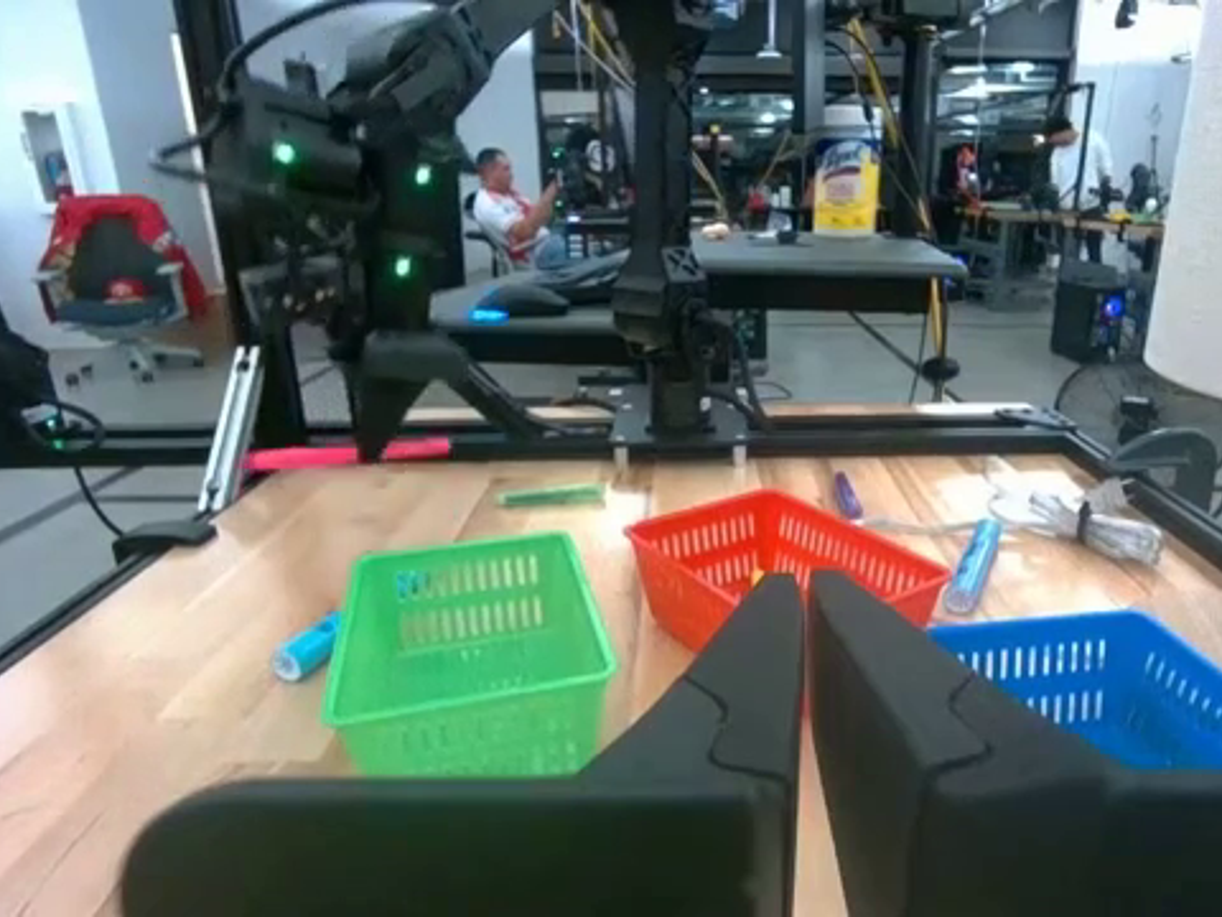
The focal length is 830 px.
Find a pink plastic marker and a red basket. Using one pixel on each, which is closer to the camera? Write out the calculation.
Pink plastic marker: pixel (301, 457), depth ≈ 73.1 cm
Red basket: pixel (770, 533), depth ≈ 52.2 cm
Depths: 52.2 < 73.1
Closer: red basket
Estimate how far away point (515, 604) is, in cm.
46.1
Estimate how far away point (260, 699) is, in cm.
41.2
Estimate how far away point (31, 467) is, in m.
0.740
